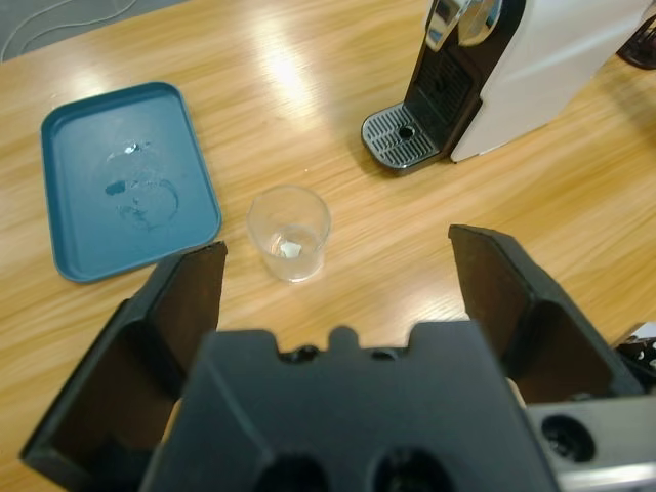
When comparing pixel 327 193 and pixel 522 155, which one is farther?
pixel 522 155

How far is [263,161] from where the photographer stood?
371mm

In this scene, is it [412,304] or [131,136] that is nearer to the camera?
[412,304]

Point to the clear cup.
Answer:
(288, 233)

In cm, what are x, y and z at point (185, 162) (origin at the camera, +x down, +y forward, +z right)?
(-12.2, 36.0, -17.8)

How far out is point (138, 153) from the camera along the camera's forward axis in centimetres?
36.0

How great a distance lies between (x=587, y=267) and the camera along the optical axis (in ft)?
1.171

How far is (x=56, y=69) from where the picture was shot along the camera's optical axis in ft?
1.276

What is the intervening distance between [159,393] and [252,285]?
24.6 cm

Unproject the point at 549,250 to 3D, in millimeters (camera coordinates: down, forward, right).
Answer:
(-18, 361, 255)

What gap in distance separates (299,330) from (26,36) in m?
2.104

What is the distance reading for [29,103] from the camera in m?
0.370

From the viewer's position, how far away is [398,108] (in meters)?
0.377

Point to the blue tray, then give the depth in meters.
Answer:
(128, 178), 0.349 meters

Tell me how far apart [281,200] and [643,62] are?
0.648 meters

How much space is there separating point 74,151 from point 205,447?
45.5 cm

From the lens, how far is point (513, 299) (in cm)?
8.1

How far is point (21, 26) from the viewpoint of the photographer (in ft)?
4.465

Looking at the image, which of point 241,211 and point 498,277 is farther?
point 241,211
